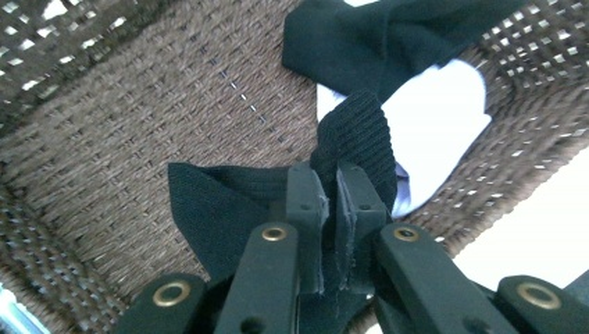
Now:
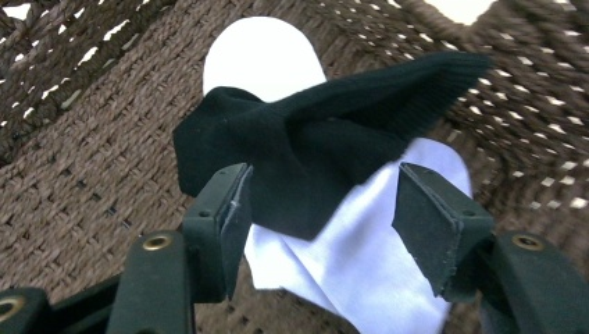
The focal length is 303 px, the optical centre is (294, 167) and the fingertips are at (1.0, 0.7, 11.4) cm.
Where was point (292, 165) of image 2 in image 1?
[379, 48]
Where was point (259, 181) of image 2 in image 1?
[348, 61]
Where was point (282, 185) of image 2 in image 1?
[366, 64]
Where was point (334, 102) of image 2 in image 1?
[417, 8]
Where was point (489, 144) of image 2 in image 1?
[507, 71]
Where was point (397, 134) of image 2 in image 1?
[451, 42]
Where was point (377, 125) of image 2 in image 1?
[440, 34]
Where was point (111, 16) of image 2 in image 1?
out of view
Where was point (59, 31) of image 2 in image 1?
out of view
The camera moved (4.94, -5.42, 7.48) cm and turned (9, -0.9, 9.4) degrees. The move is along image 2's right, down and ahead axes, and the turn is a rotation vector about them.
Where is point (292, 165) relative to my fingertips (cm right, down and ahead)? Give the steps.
Same point in image 1: (379, 48)
Lens distortion: small
Corrected for the turn = (379, 48) rotated by (-9, 0.9, -9.4) degrees = (364, 88)
Shift in y = 88 - 165 = -77 px
Pixels from centre = 88 - 167 = -79 px
Depth = (focal length * move down - pixels from centre * move ahead) / shift = (303 * (-5.42) - (-79) * 7.48) / (-77) = (-1642.26 - (-590.92)) / (-77) = -1051.34 / (-77) = 13.7 cm
Right of the camera = (x - centre x) * depth / focal length = (292 - 294) * 13.7 / 303 = -0.1 cm
Down from the camera = (y - centre y) * depth / focal length = (165 - 167) * 13.7 / 303 = -0.1 cm
From the fingertips = (right, down, depth) - fingertips = (-0.1, -0.1, 13.7) - (1.0, 0.7, 11.4) = (-1.1, -0.8, 2.3) cm
Between the fingers? no
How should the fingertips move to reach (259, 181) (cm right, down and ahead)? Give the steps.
Same point in image 1: (348, 61)
Lens distortion: small
Corrected for the turn = (348, 61) rotated by (-9, 0.9, -9.4) degrees = (337, 104)
Shift in x = 337 - 259 = 78 px
Pixels from centre = 337 - 294 = 43 px
Depth = (focal length * move right - pixels from centre * move ahead) / shift = (303 * 4.94 - 43 * 7.48) / 78 = (1496.82 - 321.64) / 78 = 1175.18 / 78 = 15.1 cm
Right of the camera = (x - centre x) * depth / focal length = (259 - 294) * 15.1 / 303 = -1.7 cm
Down from the camera = (y - centre y) * depth / focal length = (181 - 167) * 15.1 / 303 = 0.7 cm
From the fingertips = (right, down, depth) - fingertips = (-1.7, 0.7, 15.1) - (1.0, 0.7, 11.4) = (-2.7, 0.0, 3.7) cm
Between the fingers? no
